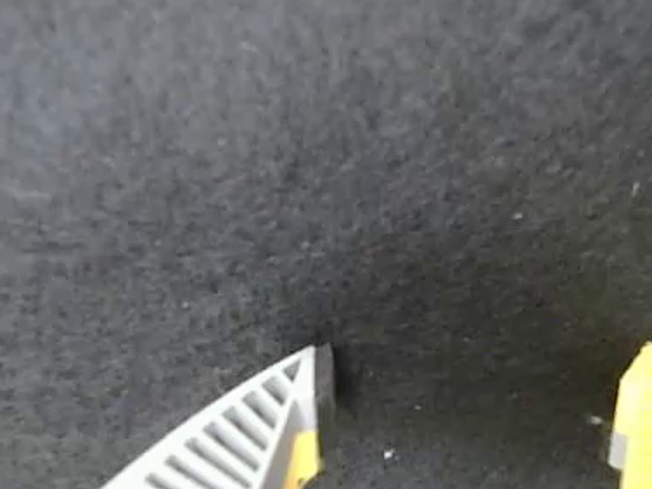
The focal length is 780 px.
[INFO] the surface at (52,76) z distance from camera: 81 mm
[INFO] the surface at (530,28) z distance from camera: 73 mm
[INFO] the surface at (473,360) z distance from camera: 92 mm
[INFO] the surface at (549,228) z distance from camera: 83 mm
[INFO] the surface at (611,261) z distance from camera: 84 mm
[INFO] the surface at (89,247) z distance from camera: 89 mm
